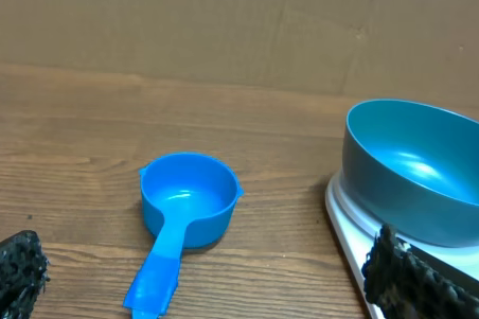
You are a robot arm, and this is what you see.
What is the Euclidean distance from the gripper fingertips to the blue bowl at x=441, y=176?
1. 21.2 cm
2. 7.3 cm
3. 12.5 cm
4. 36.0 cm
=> 4. 36.0 cm
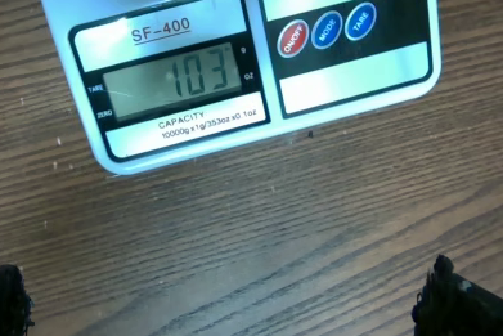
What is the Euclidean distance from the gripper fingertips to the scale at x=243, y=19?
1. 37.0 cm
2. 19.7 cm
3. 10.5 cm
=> 3. 10.5 cm
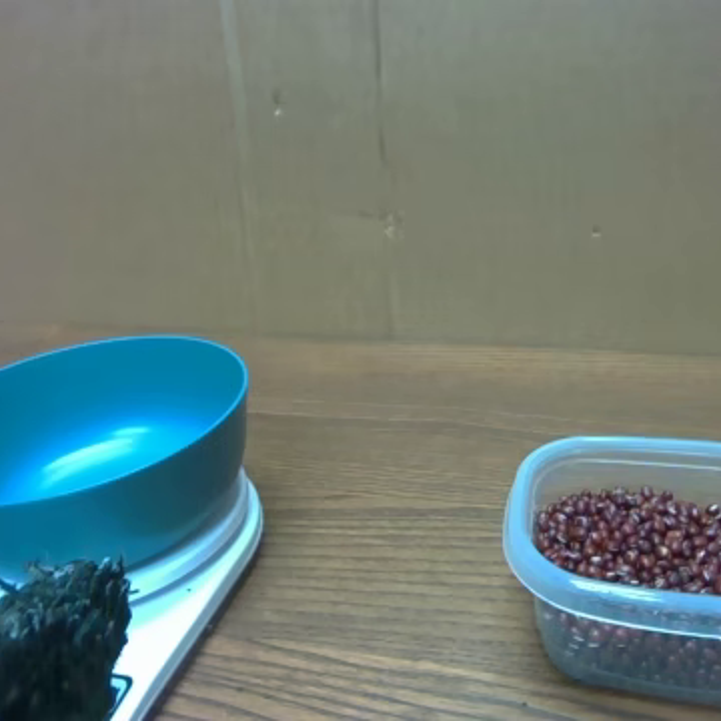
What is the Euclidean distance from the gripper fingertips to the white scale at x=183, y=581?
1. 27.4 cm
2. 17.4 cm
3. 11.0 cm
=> 1. 27.4 cm
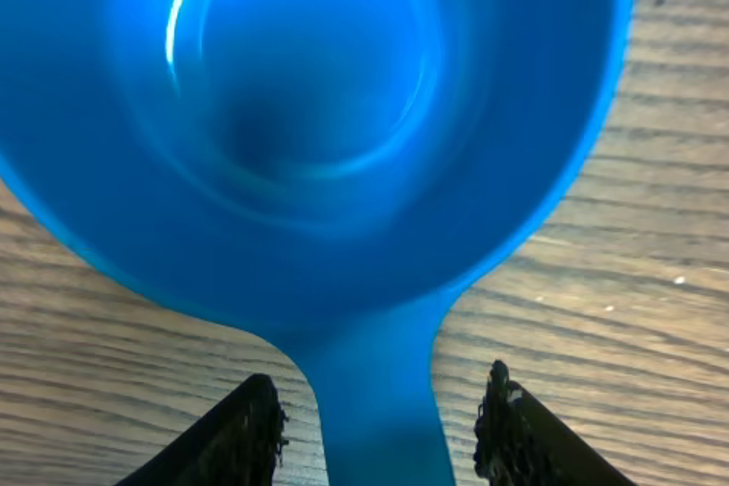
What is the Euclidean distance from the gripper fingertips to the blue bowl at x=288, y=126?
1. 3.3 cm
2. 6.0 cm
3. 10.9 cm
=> 2. 6.0 cm
